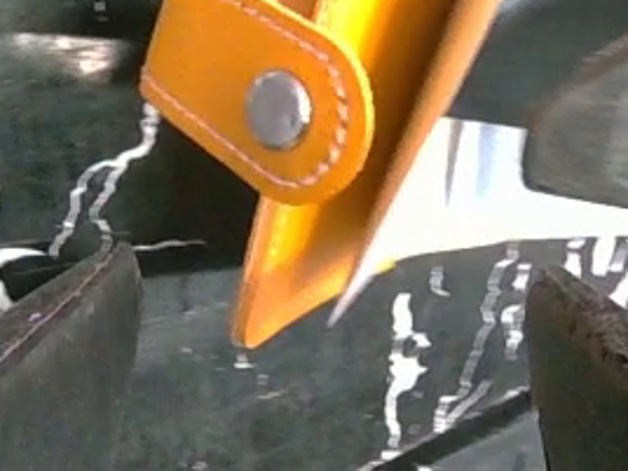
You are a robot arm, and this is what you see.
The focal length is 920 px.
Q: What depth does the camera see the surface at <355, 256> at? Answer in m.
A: 0.162 m
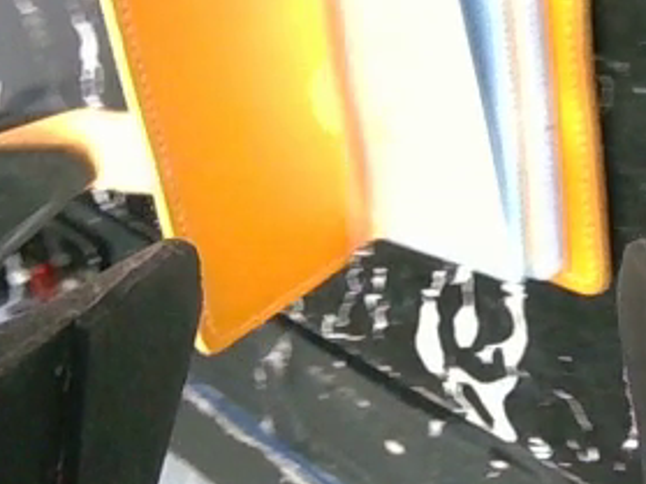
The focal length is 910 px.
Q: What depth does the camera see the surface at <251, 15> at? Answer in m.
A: 0.232 m
